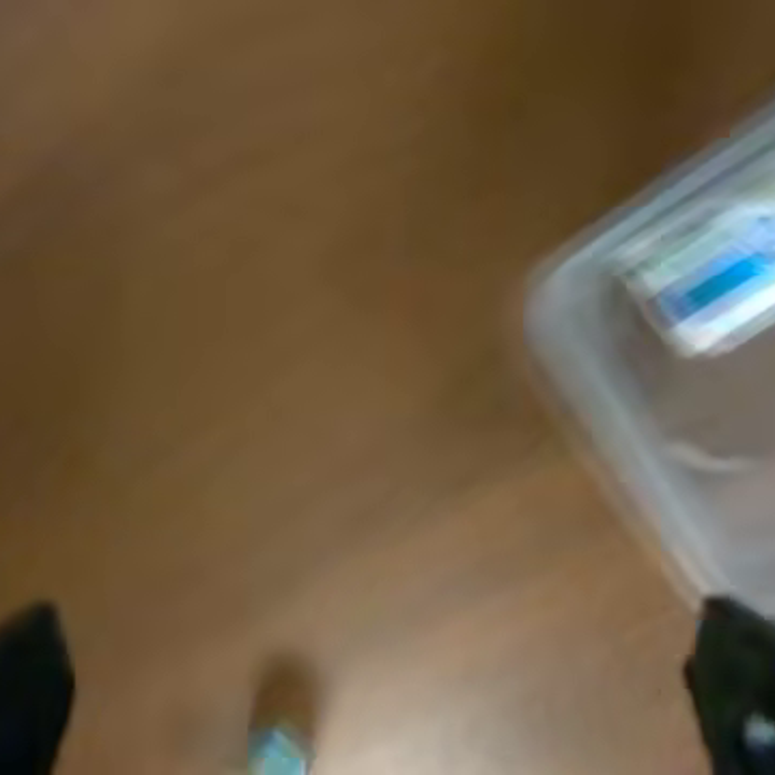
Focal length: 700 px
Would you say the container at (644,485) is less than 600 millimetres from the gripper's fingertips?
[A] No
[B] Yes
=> B
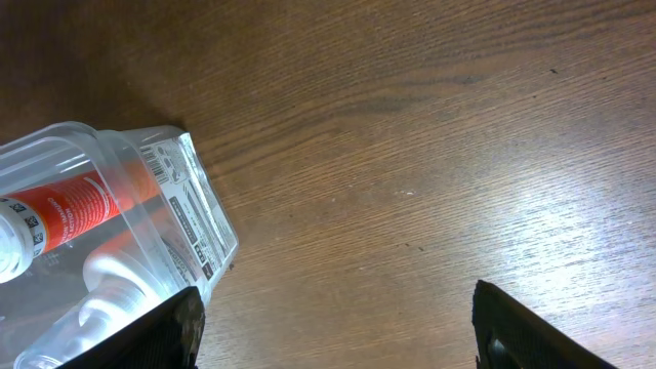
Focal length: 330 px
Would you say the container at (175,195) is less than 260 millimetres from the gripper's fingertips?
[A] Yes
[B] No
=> A
